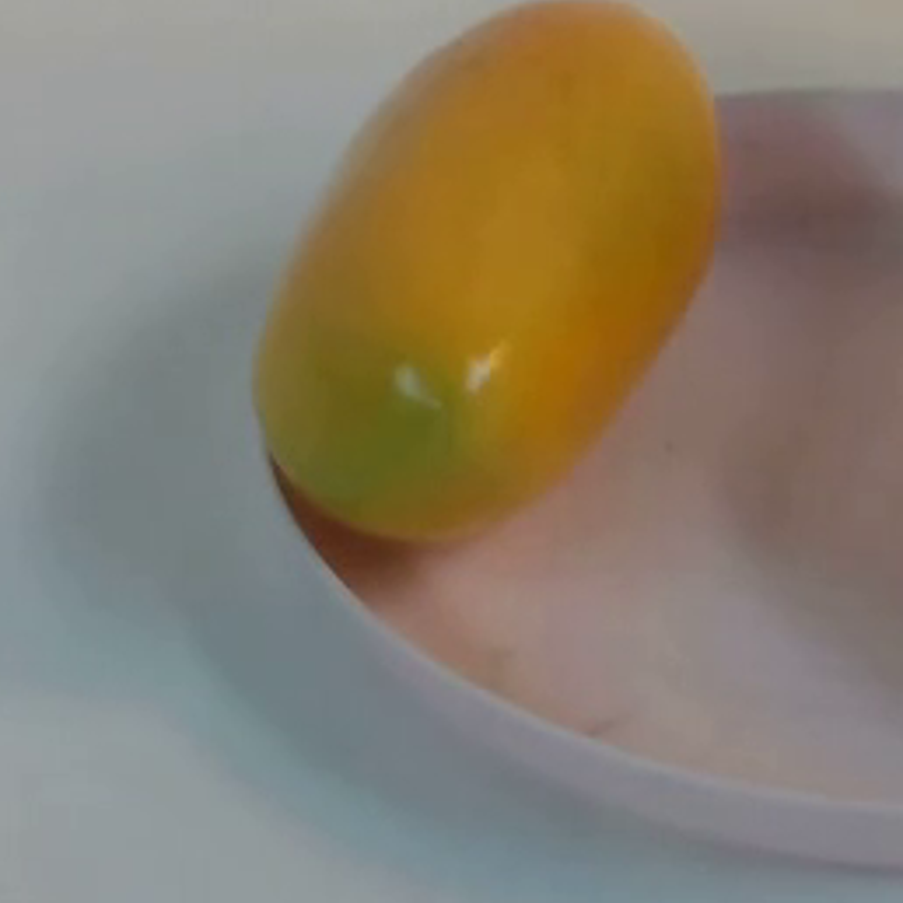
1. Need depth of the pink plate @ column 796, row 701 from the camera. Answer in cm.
29.5 cm
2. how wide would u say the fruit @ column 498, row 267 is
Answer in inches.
2.1 in
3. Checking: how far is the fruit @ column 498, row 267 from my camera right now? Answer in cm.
29.0 cm
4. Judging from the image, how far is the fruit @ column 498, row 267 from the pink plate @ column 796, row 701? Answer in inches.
2.9 in
